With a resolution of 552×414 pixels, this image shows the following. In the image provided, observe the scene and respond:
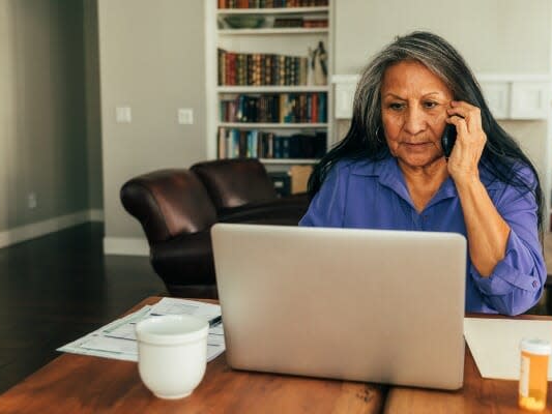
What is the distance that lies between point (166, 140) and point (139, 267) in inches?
45.9

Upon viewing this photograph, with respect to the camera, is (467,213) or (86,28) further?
(86,28)

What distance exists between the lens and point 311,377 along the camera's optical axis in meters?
1.01

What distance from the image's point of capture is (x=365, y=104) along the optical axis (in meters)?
1.65

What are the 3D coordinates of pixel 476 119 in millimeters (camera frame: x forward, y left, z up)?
(1360, -399, 174)

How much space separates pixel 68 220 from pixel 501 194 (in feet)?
21.1

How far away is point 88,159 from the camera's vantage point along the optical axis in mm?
7696

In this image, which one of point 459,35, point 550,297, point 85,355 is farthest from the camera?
point 459,35

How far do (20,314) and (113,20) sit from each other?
9.26 feet

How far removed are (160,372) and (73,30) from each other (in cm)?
704

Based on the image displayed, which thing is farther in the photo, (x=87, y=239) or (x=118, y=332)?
(x=87, y=239)

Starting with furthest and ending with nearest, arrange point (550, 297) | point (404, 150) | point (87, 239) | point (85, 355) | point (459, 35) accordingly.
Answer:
point (87, 239) → point (459, 35) → point (550, 297) → point (404, 150) → point (85, 355)

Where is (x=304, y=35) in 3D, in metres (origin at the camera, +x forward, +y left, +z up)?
(5.96, -0.25, 1.49)

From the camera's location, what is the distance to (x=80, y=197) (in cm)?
753

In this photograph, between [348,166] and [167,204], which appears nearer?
[348,166]

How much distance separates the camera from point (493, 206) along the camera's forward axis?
4.28 feet

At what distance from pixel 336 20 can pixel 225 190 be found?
74.5 inches

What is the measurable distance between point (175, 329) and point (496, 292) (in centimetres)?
63

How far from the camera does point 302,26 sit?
579cm

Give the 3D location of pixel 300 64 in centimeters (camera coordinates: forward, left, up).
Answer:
(584, -21, 121)

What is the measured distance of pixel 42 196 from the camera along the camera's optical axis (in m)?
6.81

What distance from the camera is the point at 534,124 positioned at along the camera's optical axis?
5.18 metres

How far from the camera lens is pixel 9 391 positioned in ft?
3.25
